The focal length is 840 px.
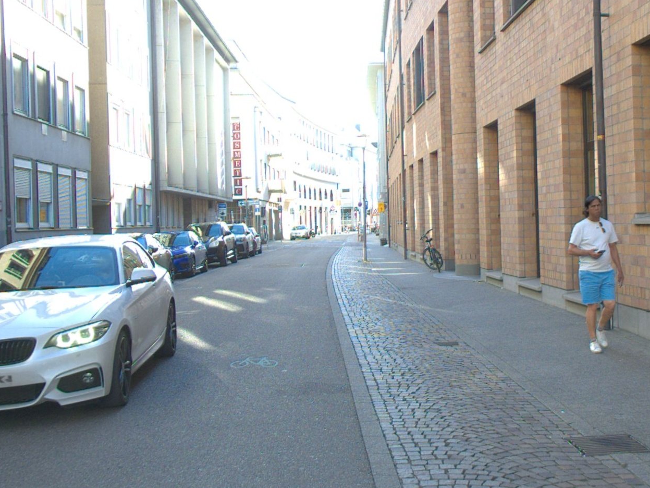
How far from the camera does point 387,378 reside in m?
8.52

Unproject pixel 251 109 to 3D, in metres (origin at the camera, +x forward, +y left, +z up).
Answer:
(68.97, 5.93, 10.46)

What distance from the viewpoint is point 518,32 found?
1577cm

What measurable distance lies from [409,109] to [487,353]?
76.9ft

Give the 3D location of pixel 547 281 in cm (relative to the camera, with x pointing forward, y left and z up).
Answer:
(1453, -389, -63)

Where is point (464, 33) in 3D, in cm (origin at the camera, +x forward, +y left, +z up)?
(2160, -363, 522)

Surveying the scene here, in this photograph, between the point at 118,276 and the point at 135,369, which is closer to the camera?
the point at 135,369

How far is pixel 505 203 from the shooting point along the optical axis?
17254mm

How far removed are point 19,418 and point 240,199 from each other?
165ft

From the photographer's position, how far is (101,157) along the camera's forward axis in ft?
96.9

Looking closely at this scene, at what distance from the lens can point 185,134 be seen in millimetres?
43996

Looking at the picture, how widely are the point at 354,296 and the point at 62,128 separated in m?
11.4

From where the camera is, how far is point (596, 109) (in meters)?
11.5

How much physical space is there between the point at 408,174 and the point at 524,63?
1786cm

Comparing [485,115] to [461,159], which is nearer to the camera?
[485,115]

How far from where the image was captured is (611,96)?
1101 cm

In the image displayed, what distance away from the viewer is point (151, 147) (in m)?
35.9

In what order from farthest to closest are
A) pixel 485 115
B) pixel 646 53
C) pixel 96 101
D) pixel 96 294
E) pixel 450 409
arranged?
1. pixel 96 101
2. pixel 485 115
3. pixel 646 53
4. pixel 96 294
5. pixel 450 409

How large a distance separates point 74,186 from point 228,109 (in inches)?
1300

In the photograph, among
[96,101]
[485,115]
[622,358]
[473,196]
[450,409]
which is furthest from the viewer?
[96,101]

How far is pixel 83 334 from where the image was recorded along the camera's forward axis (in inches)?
279

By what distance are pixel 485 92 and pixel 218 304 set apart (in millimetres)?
7675

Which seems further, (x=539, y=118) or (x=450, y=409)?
(x=539, y=118)
